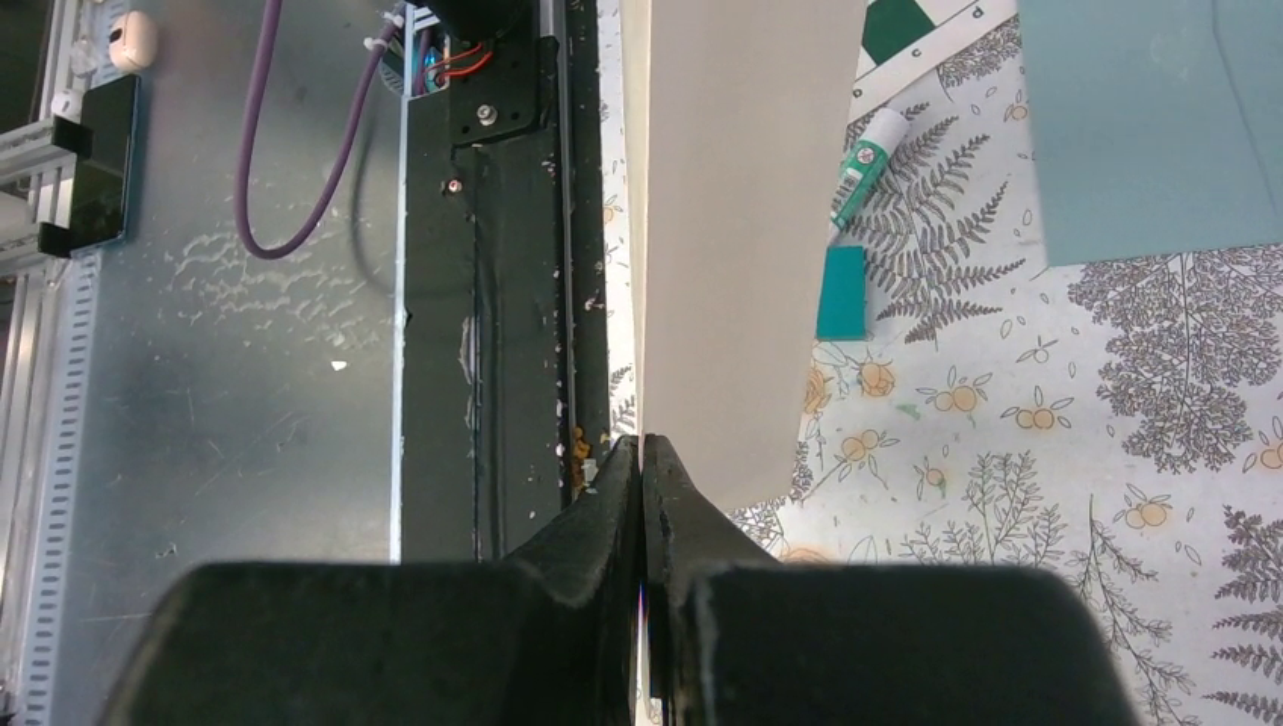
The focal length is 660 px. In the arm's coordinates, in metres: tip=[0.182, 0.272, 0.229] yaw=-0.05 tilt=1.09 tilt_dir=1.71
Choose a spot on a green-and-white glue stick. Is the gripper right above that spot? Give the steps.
Green-and-white glue stick: pixel (879, 139)
Going straight down, the gripper lands at: (787, 475)
Error right in the image ≈ 0.060 m
Error up in the image ≈ 0.178 m
Image right, in the arm's axes = (cos(yaw), sin(yaw)) = (cos(-0.05), sin(-0.05)) = (0.999, -0.050)
Image up, in the arm's axes = (-sin(yaw), cos(yaw)) = (0.050, 0.999)
Move = error right · image right + error up · image up = 0.060 · (0.999, -0.050) + 0.178 · (0.050, 0.999) = (0.069, 0.175) m
New position = tip + move = (0.182, 0.272) + (0.069, 0.175) = (0.251, 0.447) m
Length of the move = √(0.069² + 0.175²) = 0.188 m
Lined up (within 0.02 m)? 0.188 ≥ 0.02, so no
